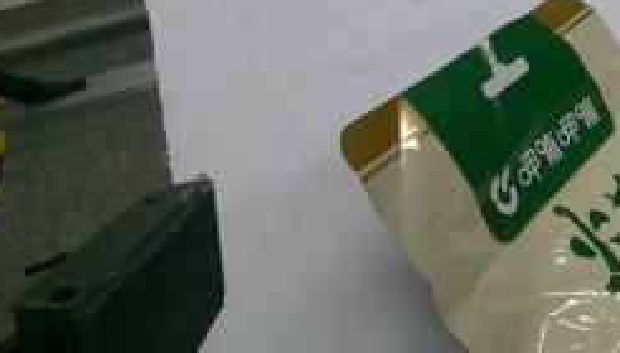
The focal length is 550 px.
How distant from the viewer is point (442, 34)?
0.231 meters

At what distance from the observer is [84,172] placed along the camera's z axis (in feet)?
3.647

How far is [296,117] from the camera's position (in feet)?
0.701

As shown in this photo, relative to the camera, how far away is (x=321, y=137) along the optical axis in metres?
0.204

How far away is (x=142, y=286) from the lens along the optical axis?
7.4cm

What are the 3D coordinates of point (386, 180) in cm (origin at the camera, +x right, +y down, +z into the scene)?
(1.9, 0.1, 13.0)

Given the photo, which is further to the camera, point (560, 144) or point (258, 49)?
point (258, 49)

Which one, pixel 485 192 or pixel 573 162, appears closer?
pixel 485 192

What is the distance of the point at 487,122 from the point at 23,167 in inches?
45.94

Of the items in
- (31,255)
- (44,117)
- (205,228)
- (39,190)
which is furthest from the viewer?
(44,117)

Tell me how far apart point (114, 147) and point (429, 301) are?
3.514 feet

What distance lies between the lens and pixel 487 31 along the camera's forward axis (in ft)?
0.745

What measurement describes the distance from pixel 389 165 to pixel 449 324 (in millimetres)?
44

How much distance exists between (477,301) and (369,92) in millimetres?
102

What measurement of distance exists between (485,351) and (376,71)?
125 mm

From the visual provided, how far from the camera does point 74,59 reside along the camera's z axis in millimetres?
1389

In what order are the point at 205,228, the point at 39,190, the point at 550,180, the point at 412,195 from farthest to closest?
the point at 39,190 > the point at 550,180 > the point at 412,195 > the point at 205,228

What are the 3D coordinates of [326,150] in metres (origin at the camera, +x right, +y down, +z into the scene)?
(0.007, -0.010, 0.200)

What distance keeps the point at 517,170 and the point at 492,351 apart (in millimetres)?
49

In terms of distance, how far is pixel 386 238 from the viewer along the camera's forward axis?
6.75 inches

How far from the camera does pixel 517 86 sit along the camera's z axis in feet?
0.480

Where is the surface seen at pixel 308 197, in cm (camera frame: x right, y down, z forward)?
(0.0, 0.7, 18.8)

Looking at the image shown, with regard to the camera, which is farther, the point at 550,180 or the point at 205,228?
the point at 550,180
